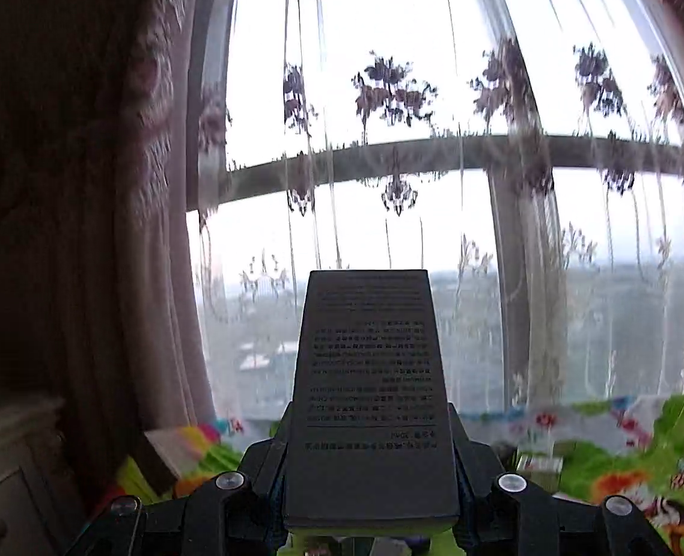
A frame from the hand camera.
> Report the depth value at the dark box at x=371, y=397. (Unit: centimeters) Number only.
9.2
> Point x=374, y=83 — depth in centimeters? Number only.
65.3
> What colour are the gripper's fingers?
The gripper's fingers are black.
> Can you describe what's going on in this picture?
A gripper is holding a box covered in printed text in front of a large, bright window. Sheer curtains with a floral and chandelier-like pattern hang over the glass, with a heavier curtain to the left. Below the window is a colourful patterned fabric with a few items on it.
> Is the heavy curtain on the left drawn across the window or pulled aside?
Pulled aside
